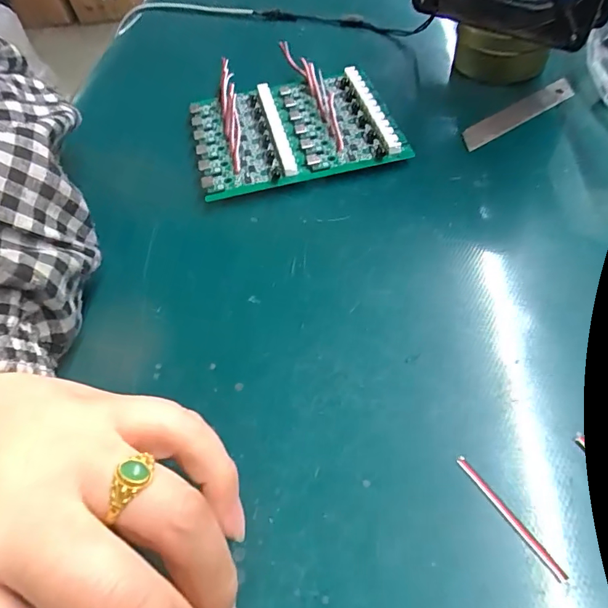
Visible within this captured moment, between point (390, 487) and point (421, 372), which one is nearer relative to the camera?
point (390, 487)

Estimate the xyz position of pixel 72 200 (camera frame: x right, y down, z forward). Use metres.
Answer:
(-0.105, -0.047, 0.205)

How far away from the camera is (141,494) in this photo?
0.387ft

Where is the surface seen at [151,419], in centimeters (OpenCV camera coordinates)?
(-4.8, 3.6, 14.1)

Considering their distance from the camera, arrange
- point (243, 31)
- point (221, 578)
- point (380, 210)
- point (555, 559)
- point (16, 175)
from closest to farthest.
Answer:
point (221, 578), point (555, 559), point (16, 175), point (380, 210), point (243, 31)

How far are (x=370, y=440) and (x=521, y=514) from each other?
0.06 m

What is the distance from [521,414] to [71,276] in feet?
0.64

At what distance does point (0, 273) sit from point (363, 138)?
20.5 cm

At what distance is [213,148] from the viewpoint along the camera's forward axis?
0.936 ft

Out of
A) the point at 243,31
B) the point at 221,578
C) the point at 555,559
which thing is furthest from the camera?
the point at 243,31

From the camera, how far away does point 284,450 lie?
0.18m

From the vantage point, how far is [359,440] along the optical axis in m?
0.18

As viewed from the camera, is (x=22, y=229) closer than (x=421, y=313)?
Yes

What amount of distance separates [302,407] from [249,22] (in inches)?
14.64

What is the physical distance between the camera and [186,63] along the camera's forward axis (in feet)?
1.60

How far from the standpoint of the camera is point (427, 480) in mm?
168

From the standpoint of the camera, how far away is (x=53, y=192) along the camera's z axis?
0.20 m

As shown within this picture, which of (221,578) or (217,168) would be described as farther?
(217,168)

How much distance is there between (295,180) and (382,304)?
0.10 meters

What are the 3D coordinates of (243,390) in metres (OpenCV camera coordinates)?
(-0.027, 0.038, 0.197)

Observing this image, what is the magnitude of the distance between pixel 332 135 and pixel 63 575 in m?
0.26

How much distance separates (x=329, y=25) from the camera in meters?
0.38

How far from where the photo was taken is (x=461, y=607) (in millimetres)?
144
